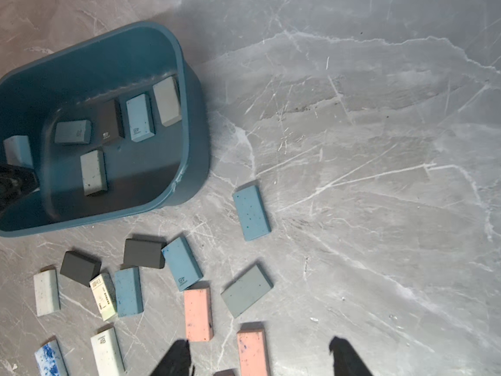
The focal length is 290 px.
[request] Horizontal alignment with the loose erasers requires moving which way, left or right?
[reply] Should be left.
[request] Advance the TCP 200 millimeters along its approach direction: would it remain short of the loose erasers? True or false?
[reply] false
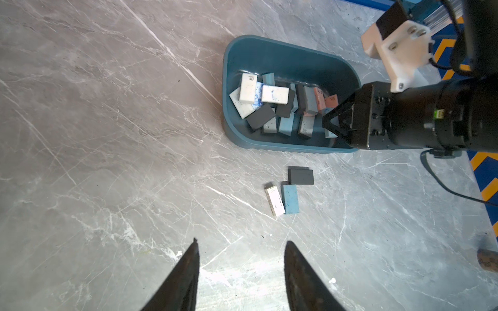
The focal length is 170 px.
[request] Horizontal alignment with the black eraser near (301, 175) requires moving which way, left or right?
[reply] Should be right.
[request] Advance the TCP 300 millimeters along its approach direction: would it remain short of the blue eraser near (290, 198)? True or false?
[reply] false
